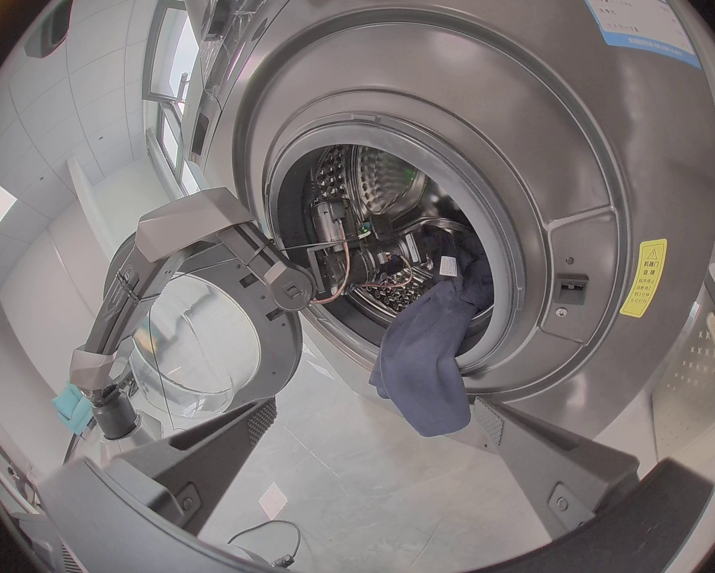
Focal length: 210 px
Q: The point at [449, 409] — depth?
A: Approximately 22.0 cm.
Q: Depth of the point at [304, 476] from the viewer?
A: I'd say 46.6 cm.
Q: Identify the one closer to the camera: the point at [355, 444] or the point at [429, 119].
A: The point at [429, 119], I think.
